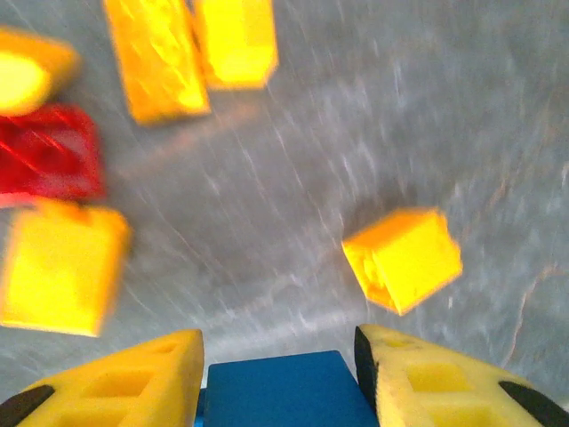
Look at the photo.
Which one is more distant from the lens: the point at (74, 293) or the blue brick at (284, 391)?
the point at (74, 293)
Report the depth value at the point at (52, 305).
approximately 11.9 centimetres
What's the distance to the point at (99, 270) from the camera position?
approximately 12.3 centimetres
Camera-to-point at (172, 108) range?
approximately 14.4 centimetres
Tell me the distance from the camera to the point at (333, 338).
approximately 18.0 centimetres
How far back from the lens is the point at (236, 315)?
approximately 16.8 centimetres
From where this photo was taken, how far away is the point at (108, 388)?
approximately 6.6 centimetres
